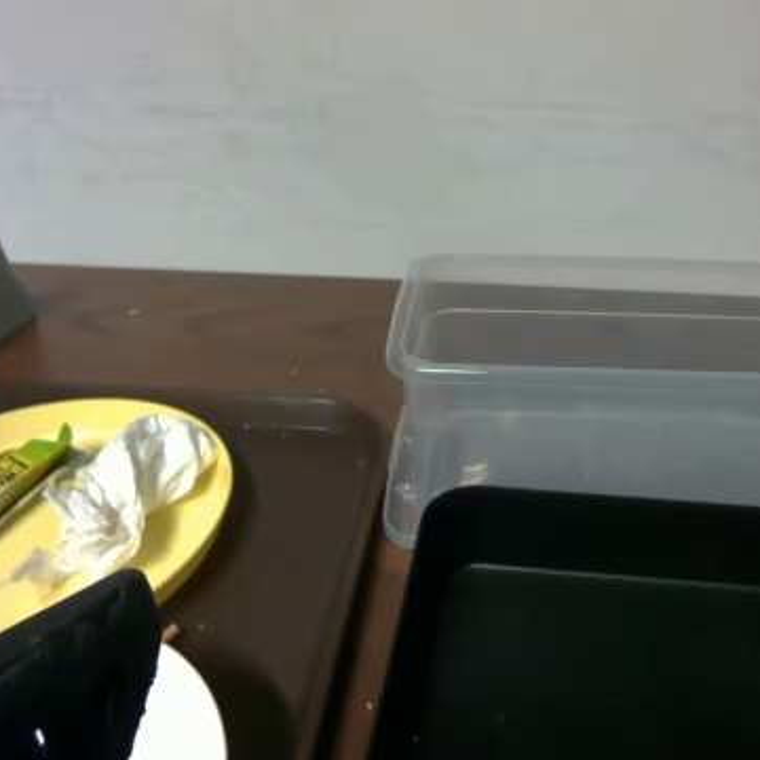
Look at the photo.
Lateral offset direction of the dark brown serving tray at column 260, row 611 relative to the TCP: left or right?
Left.
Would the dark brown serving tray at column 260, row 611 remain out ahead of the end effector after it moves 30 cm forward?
No.
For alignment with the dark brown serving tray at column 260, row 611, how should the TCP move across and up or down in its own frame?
9.7 cm to the left, 14.4 cm down.
